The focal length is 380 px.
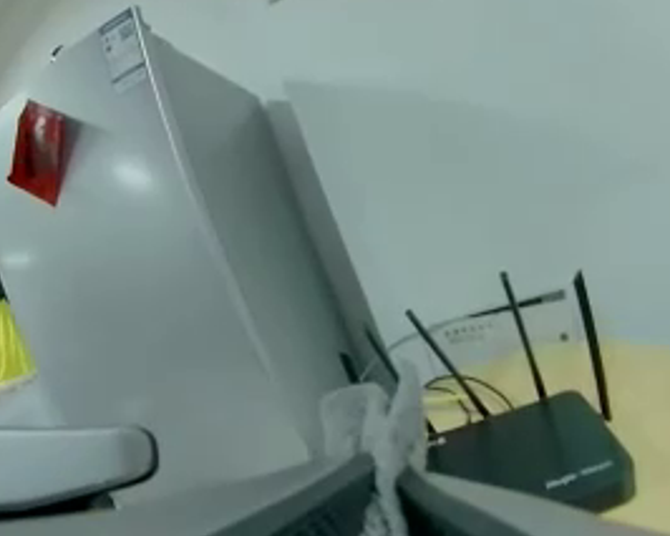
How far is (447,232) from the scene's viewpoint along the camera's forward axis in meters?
0.74

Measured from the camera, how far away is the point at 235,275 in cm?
58.8

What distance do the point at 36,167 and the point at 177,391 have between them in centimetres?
46.2

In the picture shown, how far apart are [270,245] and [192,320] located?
25.4cm

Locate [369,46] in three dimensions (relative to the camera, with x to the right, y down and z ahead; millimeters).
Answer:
(60, -449, 700)

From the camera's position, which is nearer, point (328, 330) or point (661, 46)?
point (661, 46)

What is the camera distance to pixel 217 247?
1.879 ft

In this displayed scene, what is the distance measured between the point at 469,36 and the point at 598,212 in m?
0.42

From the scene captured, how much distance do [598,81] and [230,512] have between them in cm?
80.5

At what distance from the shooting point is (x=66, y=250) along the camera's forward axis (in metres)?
0.61

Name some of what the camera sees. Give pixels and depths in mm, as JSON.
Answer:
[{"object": "router", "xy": [542, 449], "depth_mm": 372}]

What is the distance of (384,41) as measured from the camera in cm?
68.6

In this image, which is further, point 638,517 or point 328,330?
point 328,330

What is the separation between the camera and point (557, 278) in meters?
0.67

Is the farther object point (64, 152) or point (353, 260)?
point (353, 260)

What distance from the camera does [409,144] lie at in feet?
2.37

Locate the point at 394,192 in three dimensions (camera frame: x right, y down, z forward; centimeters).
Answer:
(11.9, -15.5, 75.9)

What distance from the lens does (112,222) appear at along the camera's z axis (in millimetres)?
583
